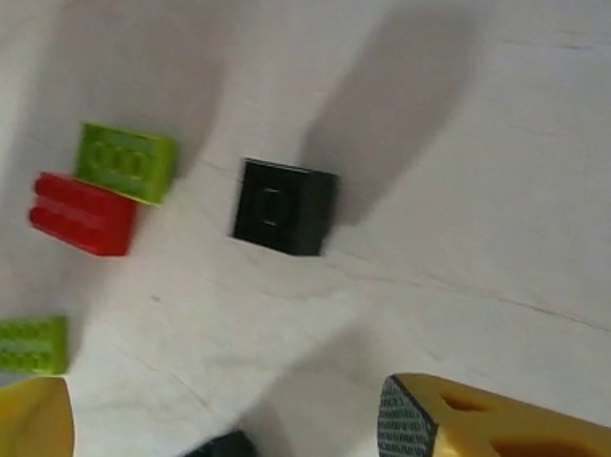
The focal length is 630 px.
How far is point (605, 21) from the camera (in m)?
0.184
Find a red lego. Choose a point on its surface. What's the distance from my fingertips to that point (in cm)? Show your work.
Where the fingertips would meet: pixel (226, 409), depth ~ 9.3 cm
Red lego: pixel (75, 211), depth ~ 31.9 cm
Ahead = object depth - fingertip depth = 31.9 - 9.3 = 22.6 cm
Right of the fingertips ~ -7.3 cm
Down from the fingertips ~ -1.5 cm
Distance = sqrt(ahead**2 + right**2 + down**2) = sqrt(22.6**2 + (-7.3)**2 + (-1.5)**2) = 23.8 cm
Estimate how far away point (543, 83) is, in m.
0.194
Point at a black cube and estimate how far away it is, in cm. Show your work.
Location: (285, 203)
Edges: (238, 200), (332, 218)
Size in the image = sqrt((332 - 238)**2 + (218 - 200)**2) = 96 px
Actual size ~ 3.6 cm
Distance from the camera = focal length * actual size / size in the image = 630 * 3.6 / 96 = 23.6 cm
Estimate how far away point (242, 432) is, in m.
0.251
